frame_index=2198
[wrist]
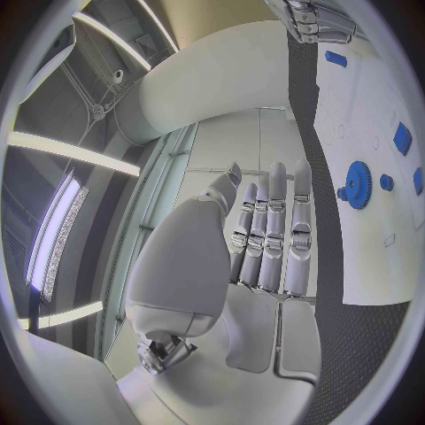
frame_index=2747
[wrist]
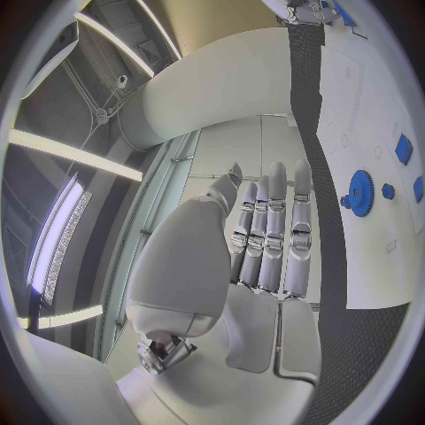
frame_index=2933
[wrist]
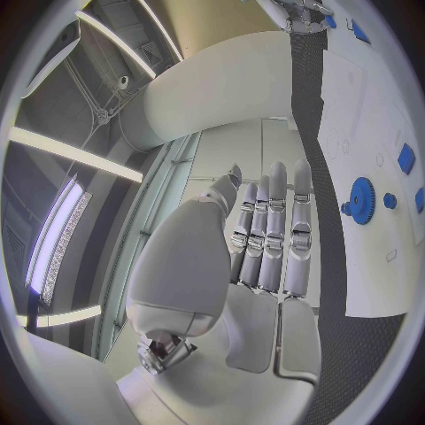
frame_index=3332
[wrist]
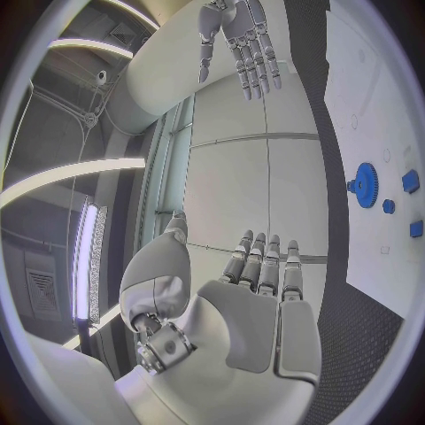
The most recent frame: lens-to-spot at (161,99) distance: 4.1 ft
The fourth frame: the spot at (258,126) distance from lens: 3.6 ft
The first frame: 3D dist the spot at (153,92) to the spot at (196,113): 2.0 ft
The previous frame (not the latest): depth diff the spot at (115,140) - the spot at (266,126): -1.2 ft
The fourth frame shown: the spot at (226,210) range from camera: 3.6 ft
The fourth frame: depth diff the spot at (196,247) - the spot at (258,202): 0.5 ft
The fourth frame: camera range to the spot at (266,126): 3.5 ft
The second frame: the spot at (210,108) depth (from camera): 4.3 ft
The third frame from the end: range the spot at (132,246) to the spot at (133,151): 4.2 ft
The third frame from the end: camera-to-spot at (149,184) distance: 5.6 ft
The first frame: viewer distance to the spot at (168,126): 5.1 ft
